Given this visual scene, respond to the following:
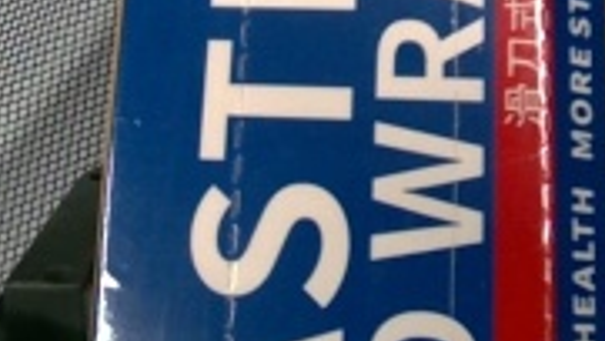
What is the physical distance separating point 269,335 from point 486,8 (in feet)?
0.129

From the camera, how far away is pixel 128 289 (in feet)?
0.233

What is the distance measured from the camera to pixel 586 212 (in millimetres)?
71

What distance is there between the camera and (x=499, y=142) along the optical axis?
0.236ft

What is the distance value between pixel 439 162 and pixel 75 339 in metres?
0.041

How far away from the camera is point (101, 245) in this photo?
0.072 m

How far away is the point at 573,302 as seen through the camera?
0.069 meters

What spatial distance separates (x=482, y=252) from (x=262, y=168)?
2.3 centimetres

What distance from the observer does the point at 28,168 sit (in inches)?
10.10

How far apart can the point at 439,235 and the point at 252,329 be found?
2.0 centimetres

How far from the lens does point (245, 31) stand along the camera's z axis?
2.95 inches

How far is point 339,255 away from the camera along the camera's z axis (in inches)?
2.77

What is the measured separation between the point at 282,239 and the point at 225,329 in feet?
0.033

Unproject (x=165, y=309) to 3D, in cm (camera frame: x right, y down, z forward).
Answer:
(-1.3, 1.3, 7.0)

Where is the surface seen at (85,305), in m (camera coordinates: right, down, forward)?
(-0.022, 0.014, 0.074)

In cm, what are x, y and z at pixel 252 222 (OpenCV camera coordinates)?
(-0.5, 0.5, 7.1)

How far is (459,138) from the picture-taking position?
72 mm
